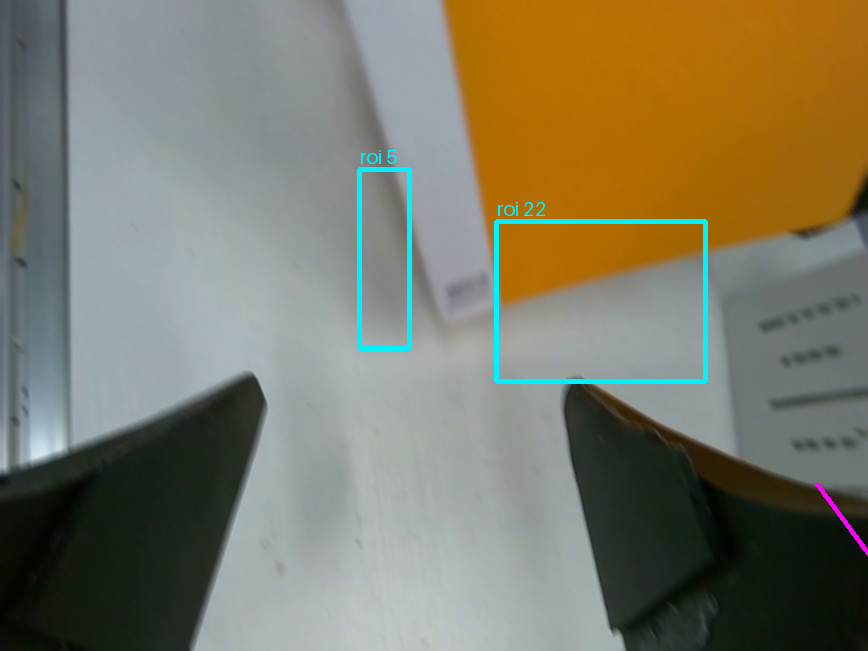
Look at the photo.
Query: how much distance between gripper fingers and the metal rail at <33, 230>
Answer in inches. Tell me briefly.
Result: I'd put it at 12.4 in.
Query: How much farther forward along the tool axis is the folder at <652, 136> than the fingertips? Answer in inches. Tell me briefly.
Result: 5.7 in more.
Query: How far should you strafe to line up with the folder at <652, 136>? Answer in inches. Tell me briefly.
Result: It comes to 4.2 in right.
